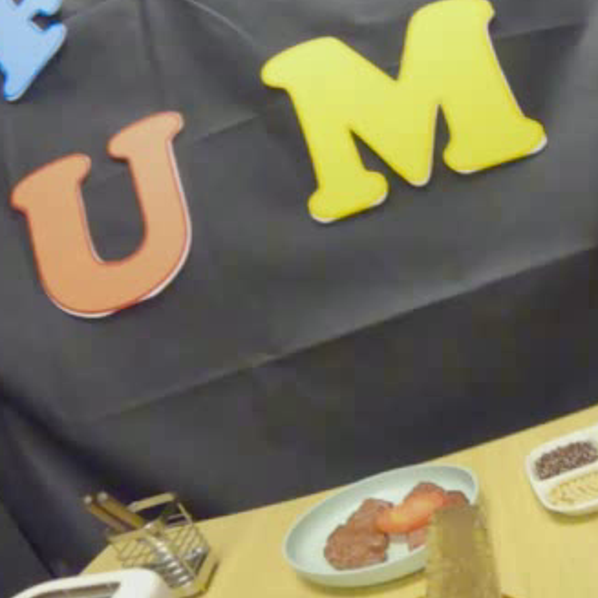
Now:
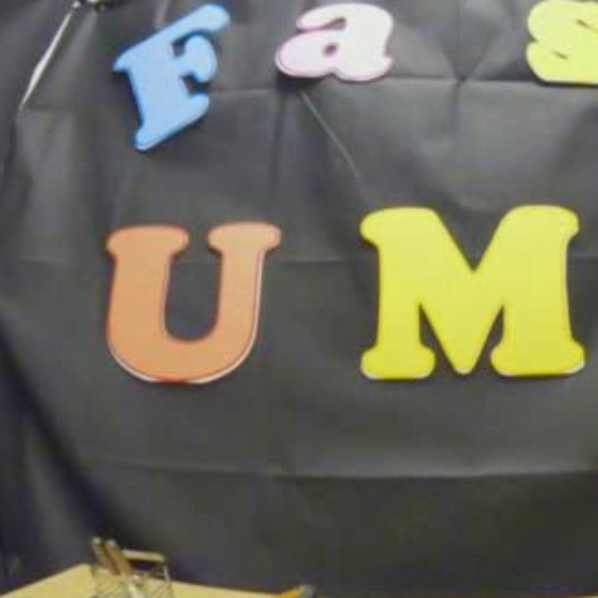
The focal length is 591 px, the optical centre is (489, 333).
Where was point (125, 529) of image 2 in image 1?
[134, 482]
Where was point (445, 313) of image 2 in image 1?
[380, 130]
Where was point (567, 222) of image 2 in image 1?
[479, 7]
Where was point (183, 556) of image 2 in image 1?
[203, 489]
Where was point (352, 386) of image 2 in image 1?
[308, 238]
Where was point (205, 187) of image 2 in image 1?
[90, 106]
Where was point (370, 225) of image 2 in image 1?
[271, 72]
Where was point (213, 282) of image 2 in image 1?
[129, 190]
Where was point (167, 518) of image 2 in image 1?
[173, 454]
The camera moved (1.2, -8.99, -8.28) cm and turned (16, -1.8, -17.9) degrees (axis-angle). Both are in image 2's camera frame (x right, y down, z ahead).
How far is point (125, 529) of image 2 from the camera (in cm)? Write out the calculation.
Match in image 1: (134, 482)
Lens distortion: too large to triangulate
Depth ≈ 79.6 cm
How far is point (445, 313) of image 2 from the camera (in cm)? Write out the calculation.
Match in image 1: (380, 130)
Lens distortion: too large to triangulate
Depth ≈ 94.6 cm
